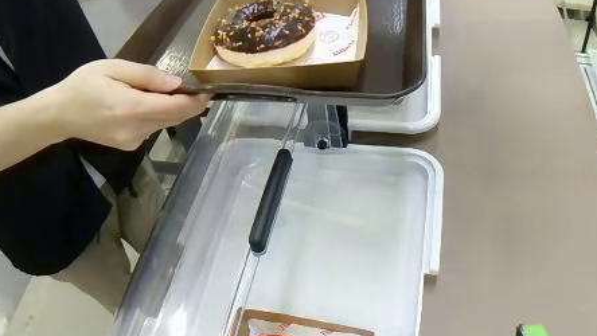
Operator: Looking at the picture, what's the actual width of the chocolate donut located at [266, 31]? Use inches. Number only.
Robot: 3.8
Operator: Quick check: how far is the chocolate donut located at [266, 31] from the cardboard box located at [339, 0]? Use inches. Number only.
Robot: 3.8
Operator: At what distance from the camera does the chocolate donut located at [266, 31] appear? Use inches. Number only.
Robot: 16.6
